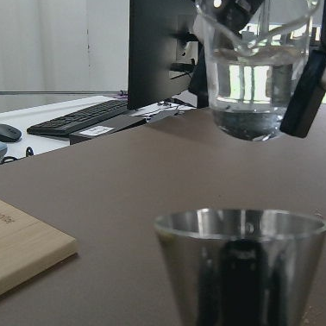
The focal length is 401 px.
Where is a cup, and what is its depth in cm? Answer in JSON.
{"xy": [241, 280], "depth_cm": 12.5}
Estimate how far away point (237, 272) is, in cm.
12.5
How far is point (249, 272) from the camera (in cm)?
12.5
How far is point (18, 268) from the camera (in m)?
0.383
